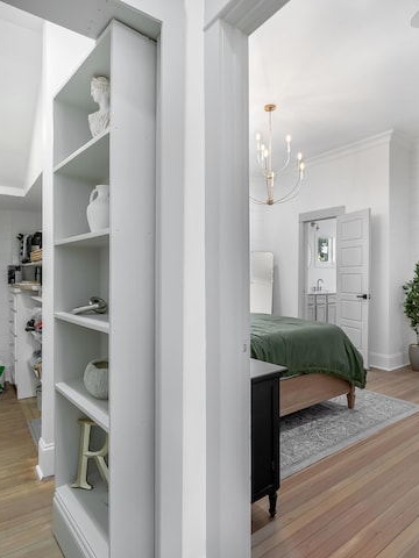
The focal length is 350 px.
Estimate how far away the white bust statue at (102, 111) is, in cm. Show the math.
Opposite edges: (99, 75), (98, 135)
True size ≈ 24.5 cm
Size in pixels = √((99 - 98)² + (135 - 75)²) = 60 px
Depth = focal length · true size / size in pixels = 350 · 24.5 / 60 = 142.9 cm
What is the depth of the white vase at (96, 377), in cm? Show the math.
Opposite edges: (97, 360), (97, 399)
True size ≈ 16.5 cm
Size in pixels = 399 - 360 = 39 px
Depth = focal length · true size / size in pixels = 350 · 16.5 / 39 = 148.1 cm
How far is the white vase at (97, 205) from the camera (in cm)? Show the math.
Opposite edges: (97, 184), (97, 232)
True size ≈ 20.2 cm
Size in pixels = 232 - 184 = 48 px
Depth = focal length · true size / size in pixels = 350 · 20.2 / 48 = 147.3 cm
